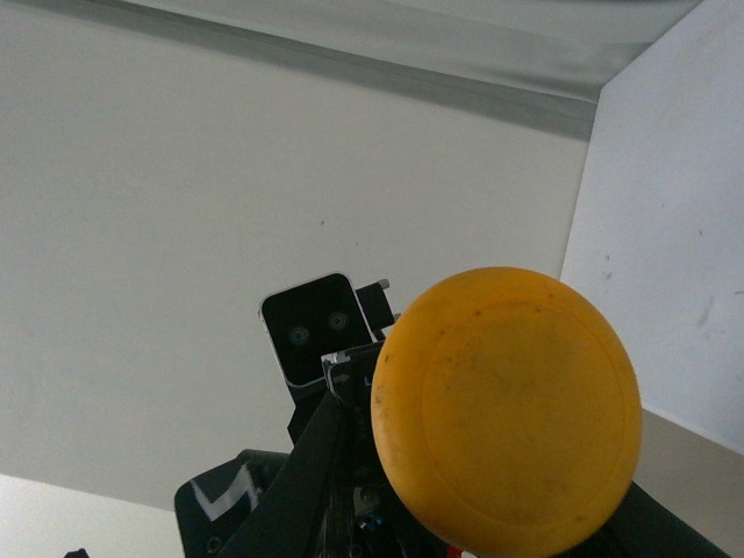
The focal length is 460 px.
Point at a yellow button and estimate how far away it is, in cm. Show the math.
Location: (507, 403)
Endpoints: (372, 412), (639, 412)
Size in the image = 639 − 372 = 267 px
Real size ≈ 3.8 cm
Depth = focal length × real size / size in the image = 460 × 3.8 / 267 = 6.5 cm
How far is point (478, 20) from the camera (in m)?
0.625
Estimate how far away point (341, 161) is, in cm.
76.8
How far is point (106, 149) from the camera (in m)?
0.751
